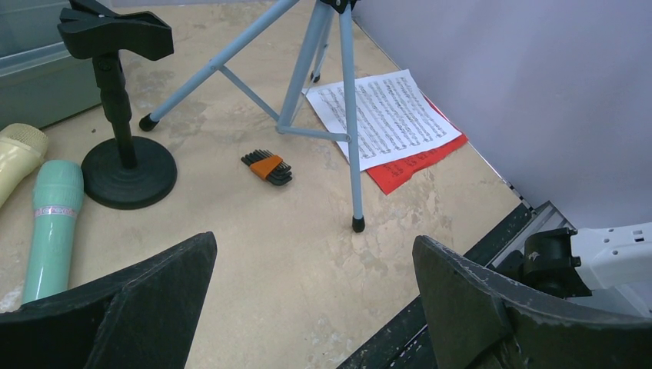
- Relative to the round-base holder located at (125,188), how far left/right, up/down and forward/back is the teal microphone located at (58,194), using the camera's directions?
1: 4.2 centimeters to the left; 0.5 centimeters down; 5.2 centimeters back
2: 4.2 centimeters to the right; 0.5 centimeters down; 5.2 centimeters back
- 1
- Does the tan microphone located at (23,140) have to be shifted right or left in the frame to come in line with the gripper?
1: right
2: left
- 1
